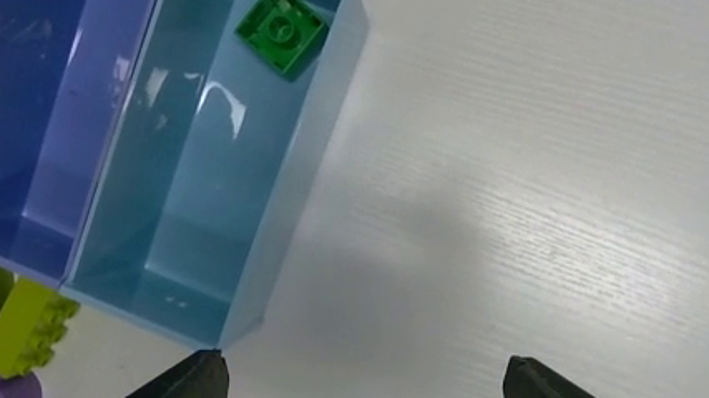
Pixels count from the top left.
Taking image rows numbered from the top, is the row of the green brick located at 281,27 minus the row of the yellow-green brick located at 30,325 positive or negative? Negative.
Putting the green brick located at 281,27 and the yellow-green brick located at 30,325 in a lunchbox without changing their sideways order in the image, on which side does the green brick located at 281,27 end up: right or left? Right.
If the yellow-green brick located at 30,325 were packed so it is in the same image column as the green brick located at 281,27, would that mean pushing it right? Yes.
